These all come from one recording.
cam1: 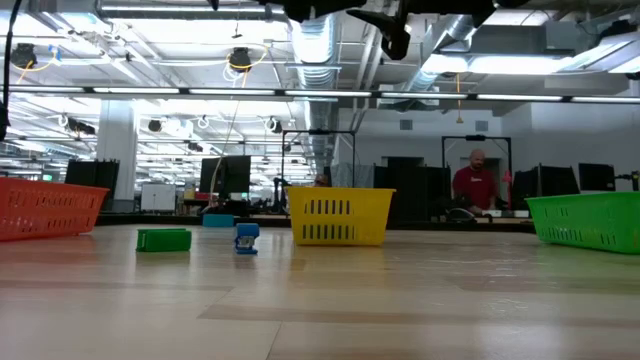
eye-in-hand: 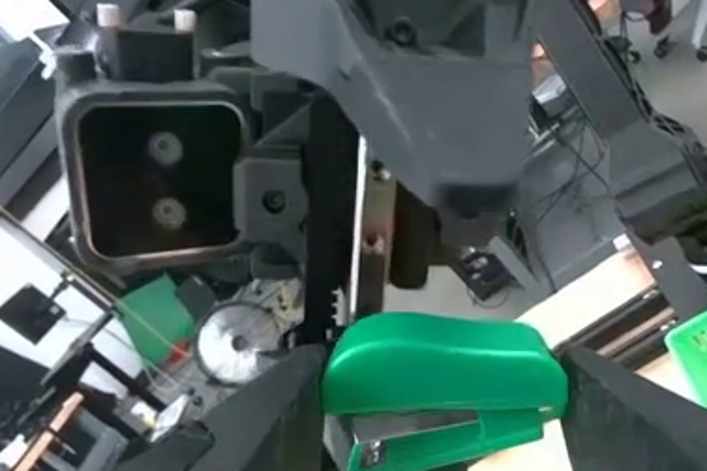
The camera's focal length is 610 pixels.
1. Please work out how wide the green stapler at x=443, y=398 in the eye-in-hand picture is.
24 mm
